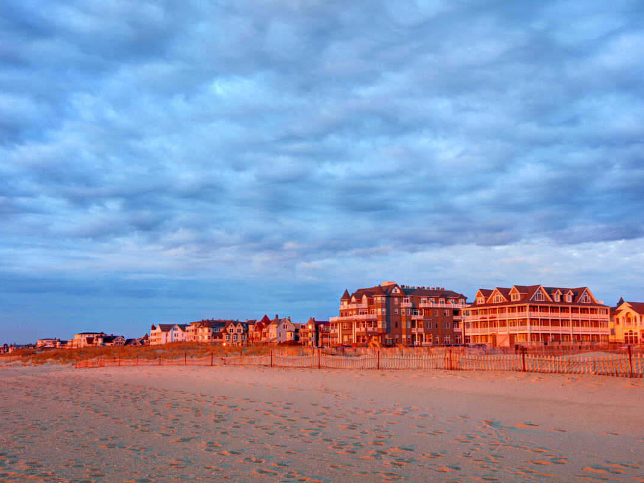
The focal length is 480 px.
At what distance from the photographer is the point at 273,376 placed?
25.5 meters

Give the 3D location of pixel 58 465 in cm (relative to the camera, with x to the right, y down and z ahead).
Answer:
(-373, 316, 681)

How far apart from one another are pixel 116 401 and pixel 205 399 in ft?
8.71

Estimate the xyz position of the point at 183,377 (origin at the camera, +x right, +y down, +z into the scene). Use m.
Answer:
(-7.35, 7.25, 25.55)

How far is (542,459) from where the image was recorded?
8057 mm

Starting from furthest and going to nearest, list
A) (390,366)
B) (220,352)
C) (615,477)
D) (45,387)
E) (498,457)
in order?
(220,352) → (390,366) → (45,387) → (498,457) → (615,477)

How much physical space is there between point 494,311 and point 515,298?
4.46 m

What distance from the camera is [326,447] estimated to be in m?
8.55

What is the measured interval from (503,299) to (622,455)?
67299 mm

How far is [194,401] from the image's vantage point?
14857 mm

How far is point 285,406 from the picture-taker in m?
14.1

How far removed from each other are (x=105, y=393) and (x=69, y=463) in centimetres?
1131

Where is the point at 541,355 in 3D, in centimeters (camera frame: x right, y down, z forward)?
(1470, 765, 3201)

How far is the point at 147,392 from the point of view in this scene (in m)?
17.5

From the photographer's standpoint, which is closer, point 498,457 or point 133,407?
point 498,457

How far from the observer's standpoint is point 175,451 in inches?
310

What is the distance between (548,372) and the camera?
22832 mm

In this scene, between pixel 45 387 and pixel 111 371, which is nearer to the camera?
pixel 45 387

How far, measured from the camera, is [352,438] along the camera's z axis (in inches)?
371

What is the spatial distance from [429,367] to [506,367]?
4.75 metres

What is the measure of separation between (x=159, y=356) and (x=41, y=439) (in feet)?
148

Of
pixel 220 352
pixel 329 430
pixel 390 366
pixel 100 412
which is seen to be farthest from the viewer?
pixel 220 352

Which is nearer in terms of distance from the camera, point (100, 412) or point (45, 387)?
point (100, 412)
